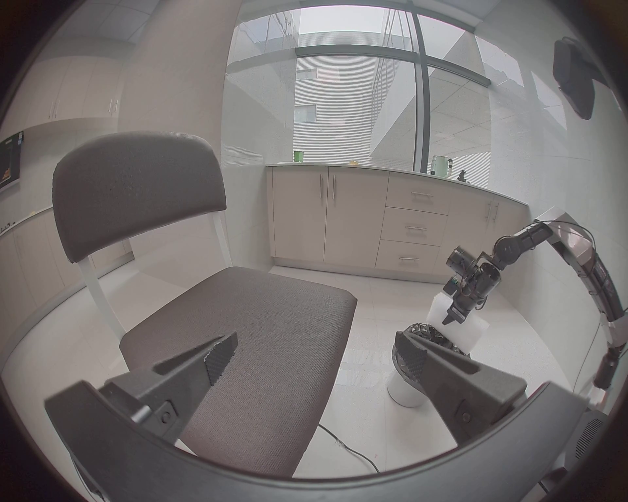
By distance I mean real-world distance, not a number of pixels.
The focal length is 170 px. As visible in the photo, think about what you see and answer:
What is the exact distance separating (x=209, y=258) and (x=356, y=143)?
1.488 m

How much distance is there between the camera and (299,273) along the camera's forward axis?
4.285 feet

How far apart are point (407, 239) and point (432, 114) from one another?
127.5cm

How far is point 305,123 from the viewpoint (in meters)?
1.365

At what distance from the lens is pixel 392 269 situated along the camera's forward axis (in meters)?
1.161

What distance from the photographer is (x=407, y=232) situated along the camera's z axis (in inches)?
40.81

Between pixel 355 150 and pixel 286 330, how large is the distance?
1593 mm

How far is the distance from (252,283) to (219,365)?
0.321 meters

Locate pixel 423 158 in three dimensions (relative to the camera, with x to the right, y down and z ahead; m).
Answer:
(0.938, -0.796, 1.178)

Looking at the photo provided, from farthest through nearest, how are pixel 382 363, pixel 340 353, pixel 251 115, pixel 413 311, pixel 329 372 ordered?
pixel 413 311 → pixel 251 115 → pixel 382 363 → pixel 340 353 → pixel 329 372

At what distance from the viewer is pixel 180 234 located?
76.6cm

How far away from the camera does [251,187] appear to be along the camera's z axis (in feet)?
2.957

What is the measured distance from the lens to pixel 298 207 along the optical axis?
44.01 inches

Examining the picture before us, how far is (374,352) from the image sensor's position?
0.675 m

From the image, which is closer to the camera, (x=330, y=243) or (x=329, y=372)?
(x=329, y=372)

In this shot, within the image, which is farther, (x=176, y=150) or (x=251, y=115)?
(x=251, y=115)

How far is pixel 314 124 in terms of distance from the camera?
1356 mm

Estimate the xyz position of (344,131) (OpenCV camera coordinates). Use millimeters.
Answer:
(282, -1101, 1332)

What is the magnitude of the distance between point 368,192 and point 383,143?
0.725m

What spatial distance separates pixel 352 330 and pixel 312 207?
0.783 metres

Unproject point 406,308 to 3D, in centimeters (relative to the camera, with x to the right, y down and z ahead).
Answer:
(57.3, 35.5, 94.1)

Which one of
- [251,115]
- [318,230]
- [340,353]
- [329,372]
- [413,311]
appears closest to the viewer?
[329,372]
